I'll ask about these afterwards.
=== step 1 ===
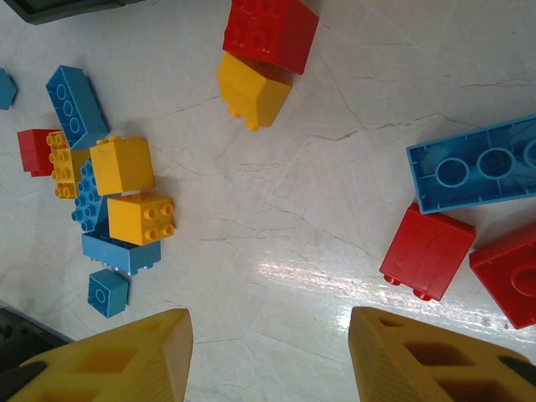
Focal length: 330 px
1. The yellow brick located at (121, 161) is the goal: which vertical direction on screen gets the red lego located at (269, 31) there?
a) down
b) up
a
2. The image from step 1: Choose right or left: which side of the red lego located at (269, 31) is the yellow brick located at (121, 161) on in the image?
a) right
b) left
b
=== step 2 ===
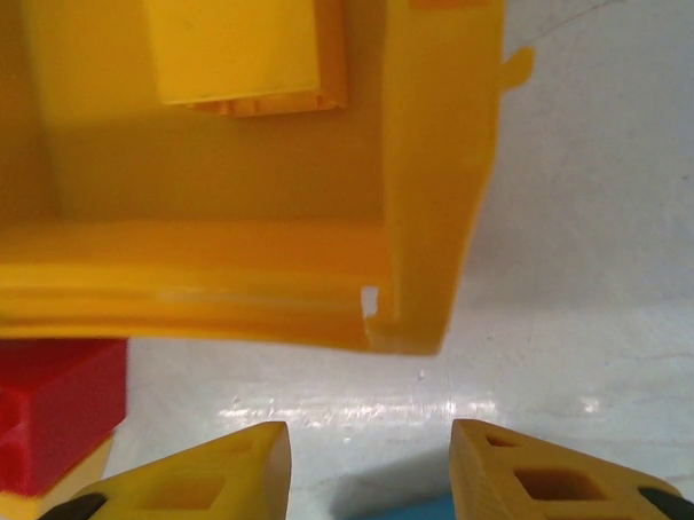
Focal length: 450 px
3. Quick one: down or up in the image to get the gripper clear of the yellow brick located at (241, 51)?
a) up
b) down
b
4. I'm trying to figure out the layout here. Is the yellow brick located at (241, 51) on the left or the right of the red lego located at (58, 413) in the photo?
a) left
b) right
b
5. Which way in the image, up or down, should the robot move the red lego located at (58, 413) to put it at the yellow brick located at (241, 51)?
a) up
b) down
a
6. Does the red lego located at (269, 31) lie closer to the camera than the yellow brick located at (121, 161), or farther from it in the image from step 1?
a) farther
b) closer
b
